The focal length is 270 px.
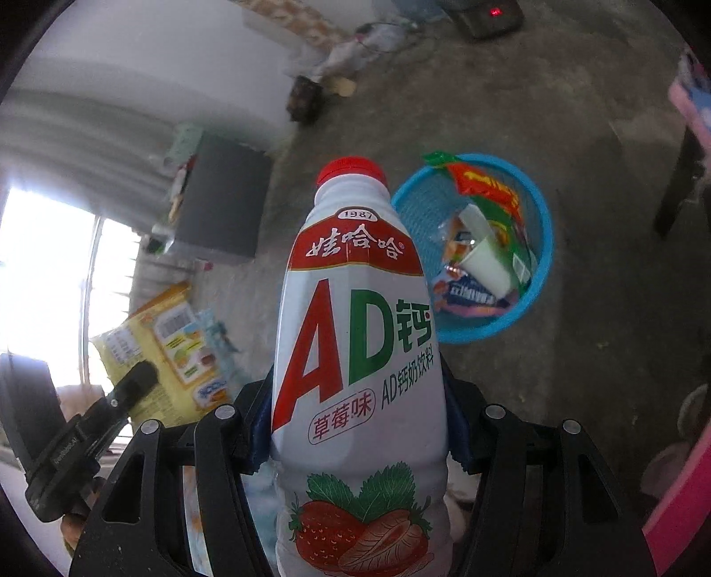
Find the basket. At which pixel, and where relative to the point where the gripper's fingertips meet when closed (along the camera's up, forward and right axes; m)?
[545,248], offset (0.082, 0.111, 0.191)

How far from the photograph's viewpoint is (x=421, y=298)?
3.65 inches

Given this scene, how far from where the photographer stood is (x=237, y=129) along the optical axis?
107.1 centimetres

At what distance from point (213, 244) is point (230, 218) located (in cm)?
14.4

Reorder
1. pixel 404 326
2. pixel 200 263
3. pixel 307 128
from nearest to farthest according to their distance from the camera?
pixel 404 326 < pixel 307 128 < pixel 200 263

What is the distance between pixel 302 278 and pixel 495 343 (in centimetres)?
47.0

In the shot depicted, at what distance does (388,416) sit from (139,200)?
61.17 inches

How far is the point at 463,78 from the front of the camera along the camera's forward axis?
1.850 ft

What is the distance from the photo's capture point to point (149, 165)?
0.995m

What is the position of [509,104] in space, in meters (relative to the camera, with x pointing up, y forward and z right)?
(0.453, 0.471, 0.354)

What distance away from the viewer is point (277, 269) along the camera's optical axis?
1027mm

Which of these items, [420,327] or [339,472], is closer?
[339,472]

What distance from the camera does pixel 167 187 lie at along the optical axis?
3.607 ft

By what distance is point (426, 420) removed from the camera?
0.075 m

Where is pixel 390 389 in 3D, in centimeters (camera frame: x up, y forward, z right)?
(-2.7, 7.4, 0.8)

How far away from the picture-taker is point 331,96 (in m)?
1.004

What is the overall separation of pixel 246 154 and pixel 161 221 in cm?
56.8

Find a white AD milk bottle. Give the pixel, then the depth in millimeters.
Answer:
[360, 355], 74 millimeters

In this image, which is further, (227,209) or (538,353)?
(227,209)

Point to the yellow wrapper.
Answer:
(169,342)
